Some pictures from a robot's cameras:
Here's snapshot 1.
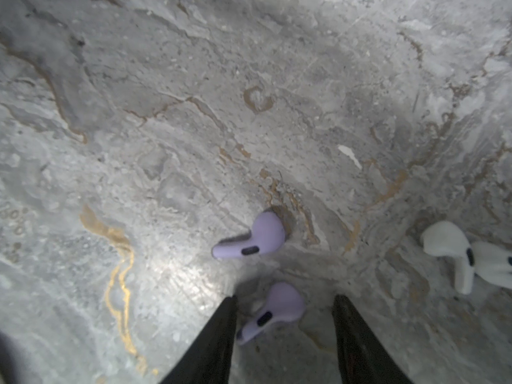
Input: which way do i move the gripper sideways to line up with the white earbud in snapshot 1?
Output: right
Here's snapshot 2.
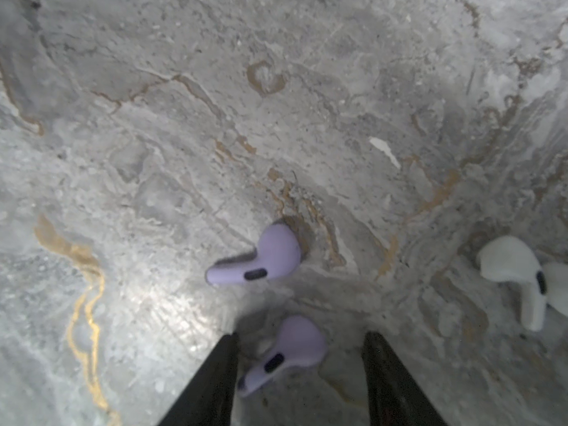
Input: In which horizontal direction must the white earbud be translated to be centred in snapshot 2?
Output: left
